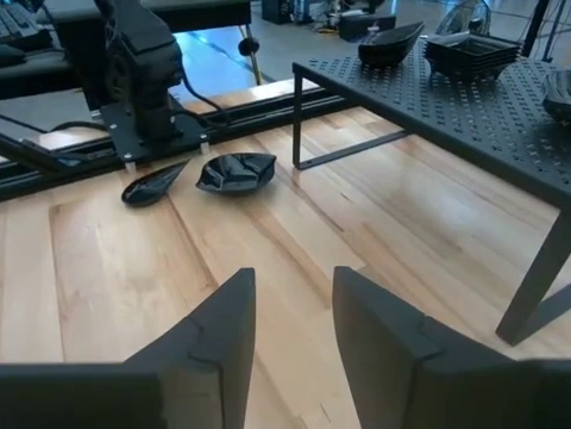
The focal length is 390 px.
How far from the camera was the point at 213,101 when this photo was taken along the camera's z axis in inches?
26.59

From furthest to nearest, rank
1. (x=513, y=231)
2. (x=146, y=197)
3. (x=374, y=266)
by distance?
(x=146, y=197) → (x=513, y=231) → (x=374, y=266)

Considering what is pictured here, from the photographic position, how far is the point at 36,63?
718 millimetres

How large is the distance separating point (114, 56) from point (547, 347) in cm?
52.6

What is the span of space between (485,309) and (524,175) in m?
0.137

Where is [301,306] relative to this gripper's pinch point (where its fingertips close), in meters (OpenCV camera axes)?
(0.010, 0.061, 0.227)

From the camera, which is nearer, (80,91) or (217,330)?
(217,330)

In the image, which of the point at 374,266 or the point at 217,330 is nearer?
the point at 217,330

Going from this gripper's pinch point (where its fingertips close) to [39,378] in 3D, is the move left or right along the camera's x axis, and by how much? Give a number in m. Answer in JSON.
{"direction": "left", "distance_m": 0.025}

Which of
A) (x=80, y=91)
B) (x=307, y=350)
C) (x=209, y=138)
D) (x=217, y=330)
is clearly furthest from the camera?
(x=80, y=91)

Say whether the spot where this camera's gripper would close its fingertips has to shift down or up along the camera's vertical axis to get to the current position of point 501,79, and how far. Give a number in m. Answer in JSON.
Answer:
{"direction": "up", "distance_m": 0.145}

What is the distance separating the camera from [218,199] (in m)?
0.464

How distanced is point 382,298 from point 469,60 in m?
0.336

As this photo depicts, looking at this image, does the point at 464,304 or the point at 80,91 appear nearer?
the point at 464,304

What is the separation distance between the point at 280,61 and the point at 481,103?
3193mm

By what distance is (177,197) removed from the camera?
46.6 cm

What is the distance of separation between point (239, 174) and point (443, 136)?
23.7cm

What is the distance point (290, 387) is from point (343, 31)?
166.08 inches

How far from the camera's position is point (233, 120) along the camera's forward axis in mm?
605

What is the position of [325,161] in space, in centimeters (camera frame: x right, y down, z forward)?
(5.3, -7.2, 52.9)

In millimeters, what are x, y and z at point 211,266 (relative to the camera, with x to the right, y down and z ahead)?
(-73, 51, 374)

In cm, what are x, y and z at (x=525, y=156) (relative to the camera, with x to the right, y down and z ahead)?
(15.7, -3.8, 26.3)

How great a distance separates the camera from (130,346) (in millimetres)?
303

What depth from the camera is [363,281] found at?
95 millimetres

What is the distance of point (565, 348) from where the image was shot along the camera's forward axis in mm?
308

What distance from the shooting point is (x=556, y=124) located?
0.299 meters

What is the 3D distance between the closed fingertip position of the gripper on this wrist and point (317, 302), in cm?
23.9
